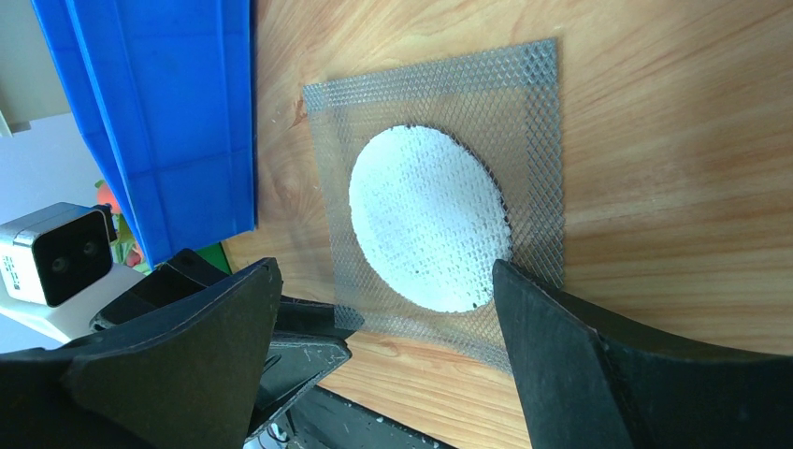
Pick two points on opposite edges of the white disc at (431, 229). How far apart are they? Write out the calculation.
Real size ≈ 8.3 cm
Edges: (405, 126), (452, 312)
Size in the image = √((452 - 405)² + (312 - 126)²) = 192 px
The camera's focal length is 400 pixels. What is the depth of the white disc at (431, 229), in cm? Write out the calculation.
Depth = focal length · real size / size in the image = 400 · 8.3 / 192 = 17.3 cm
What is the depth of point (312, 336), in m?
0.201
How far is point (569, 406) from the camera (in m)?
0.092
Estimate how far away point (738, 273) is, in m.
0.096
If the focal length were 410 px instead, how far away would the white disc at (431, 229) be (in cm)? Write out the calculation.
Depth = focal length · real size / size in the image = 410 · 8.3 / 192 = 17.7 cm
